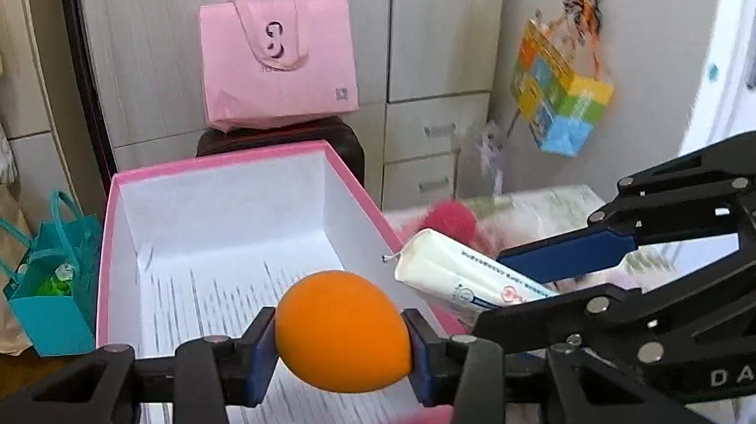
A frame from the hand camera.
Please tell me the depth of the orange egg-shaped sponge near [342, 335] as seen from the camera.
12.2 cm, roughly.

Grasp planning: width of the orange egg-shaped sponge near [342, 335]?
Close to 3.8 cm.

